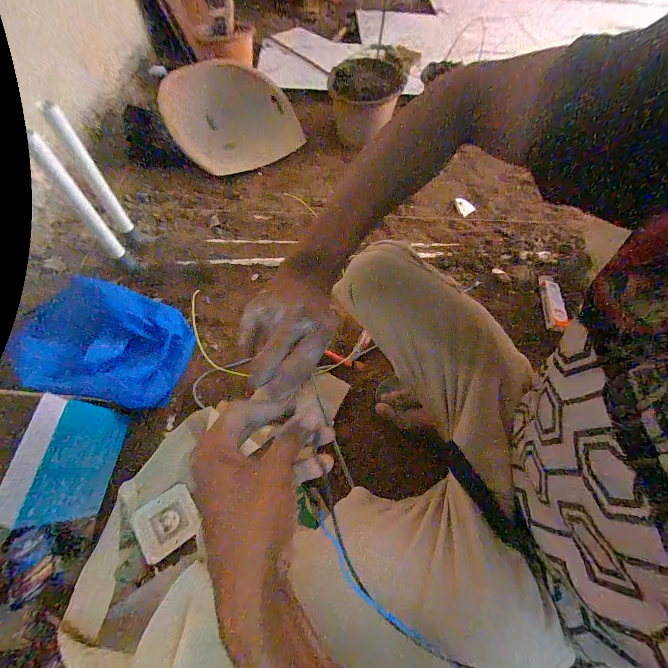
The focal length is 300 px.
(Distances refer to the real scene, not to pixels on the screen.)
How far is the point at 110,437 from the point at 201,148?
86.1 centimetres

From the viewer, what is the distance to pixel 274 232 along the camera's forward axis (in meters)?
0.915

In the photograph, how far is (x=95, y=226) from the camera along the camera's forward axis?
656 mm

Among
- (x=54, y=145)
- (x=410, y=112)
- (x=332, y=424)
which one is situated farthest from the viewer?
(x=54, y=145)

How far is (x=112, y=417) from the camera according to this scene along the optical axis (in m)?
0.556

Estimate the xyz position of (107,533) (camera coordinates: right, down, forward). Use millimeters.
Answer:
(-354, 311, 465)

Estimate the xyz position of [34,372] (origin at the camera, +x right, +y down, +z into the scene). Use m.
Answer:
(-0.521, 0.067, 0.517)

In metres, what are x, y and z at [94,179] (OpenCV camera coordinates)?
(-0.516, -0.333, 0.641)

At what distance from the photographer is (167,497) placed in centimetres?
52.1

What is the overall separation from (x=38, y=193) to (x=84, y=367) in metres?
0.544

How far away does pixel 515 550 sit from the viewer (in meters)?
0.312

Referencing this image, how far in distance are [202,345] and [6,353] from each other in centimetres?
31.2

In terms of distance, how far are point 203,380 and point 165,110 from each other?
32.90 inches

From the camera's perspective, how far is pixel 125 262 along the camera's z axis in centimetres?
75.2

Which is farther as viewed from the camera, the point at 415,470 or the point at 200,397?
the point at 200,397

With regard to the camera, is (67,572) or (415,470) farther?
(67,572)

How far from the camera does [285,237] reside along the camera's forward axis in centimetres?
90.8

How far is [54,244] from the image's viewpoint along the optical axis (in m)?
0.757

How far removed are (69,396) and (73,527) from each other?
21.4 centimetres

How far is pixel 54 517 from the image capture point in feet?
1.492

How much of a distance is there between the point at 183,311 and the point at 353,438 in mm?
548

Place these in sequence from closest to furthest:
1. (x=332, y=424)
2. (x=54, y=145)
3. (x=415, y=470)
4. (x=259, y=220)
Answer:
(x=415, y=470) < (x=332, y=424) < (x=54, y=145) < (x=259, y=220)

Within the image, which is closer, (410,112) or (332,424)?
(410,112)
